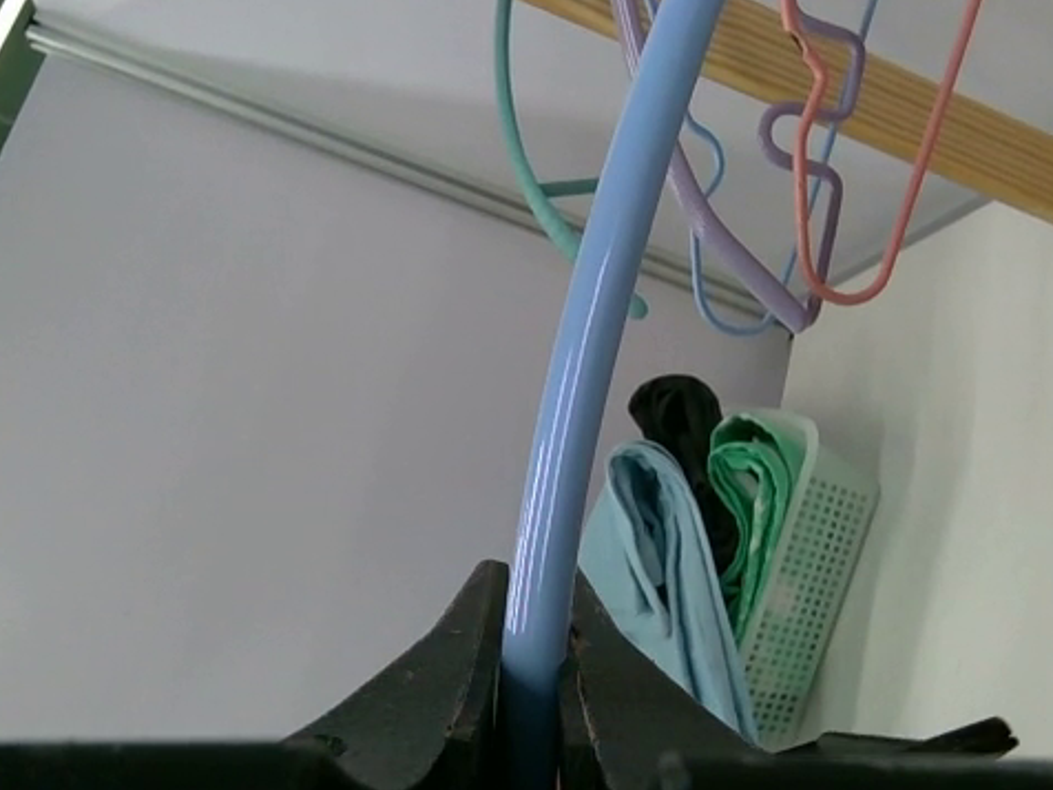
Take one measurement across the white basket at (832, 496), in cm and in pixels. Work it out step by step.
Real span ~ 28.1 cm
Edge pixels: (799, 722), (816, 430)
Span in pixels = sqrt((816 - 799)**2 + (722 - 430)**2) = 292 px
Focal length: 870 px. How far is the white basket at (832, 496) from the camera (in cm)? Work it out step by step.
Distance from the camera = focal length * real span / span in pixels = 870 * 28.1 / 292 = 83.7 cm
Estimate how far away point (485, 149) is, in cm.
98.4
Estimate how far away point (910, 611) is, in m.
0.728
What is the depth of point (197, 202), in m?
0.973
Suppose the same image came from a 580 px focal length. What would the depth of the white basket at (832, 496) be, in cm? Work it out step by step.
Distance from the camera = focal length * real span / span in pixels = 580 * 28.1 / 292 = 55.8 cm
